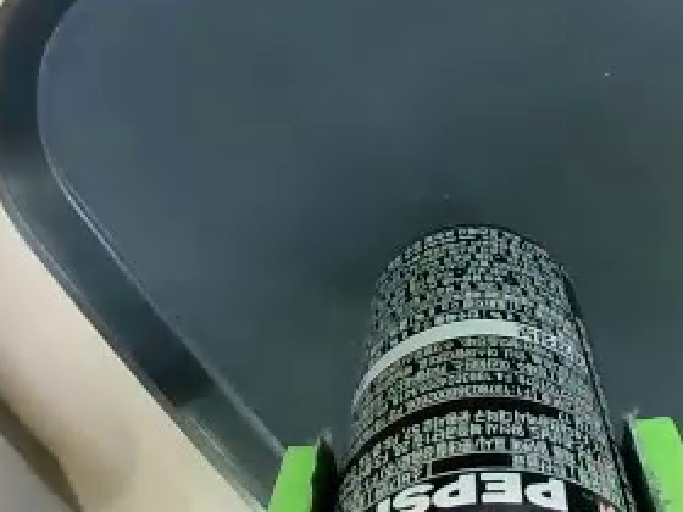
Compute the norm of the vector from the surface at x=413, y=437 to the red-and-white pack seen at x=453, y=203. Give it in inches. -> No red-and-white pack in this image
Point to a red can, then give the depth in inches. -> Not in the image
